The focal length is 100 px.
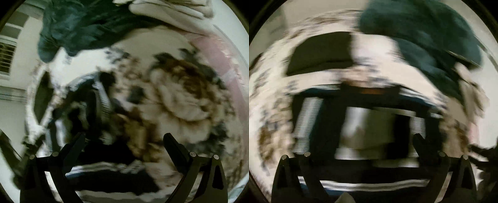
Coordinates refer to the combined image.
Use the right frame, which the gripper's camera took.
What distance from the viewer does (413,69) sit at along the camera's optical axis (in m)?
0.355

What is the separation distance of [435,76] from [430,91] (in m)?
0.077

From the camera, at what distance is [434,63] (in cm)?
34.5

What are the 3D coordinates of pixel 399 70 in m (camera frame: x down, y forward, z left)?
(-0.127, 0.344, -0.094)

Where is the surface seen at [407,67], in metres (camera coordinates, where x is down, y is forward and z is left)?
(-0.148, 0.353, -0.134)

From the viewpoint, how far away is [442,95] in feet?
1.090

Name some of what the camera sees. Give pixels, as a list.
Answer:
- folded dark garment (320, 53)
- floral bedspread (277, 112)

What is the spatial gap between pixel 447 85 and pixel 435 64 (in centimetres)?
10.5

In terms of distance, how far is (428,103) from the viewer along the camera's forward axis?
0.312 m

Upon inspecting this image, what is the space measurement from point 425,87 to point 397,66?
0.453 ft

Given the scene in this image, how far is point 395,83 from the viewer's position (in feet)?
1.054

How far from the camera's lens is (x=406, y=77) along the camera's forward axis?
1.111 ft

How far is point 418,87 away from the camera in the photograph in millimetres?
330

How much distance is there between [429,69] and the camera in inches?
13.48
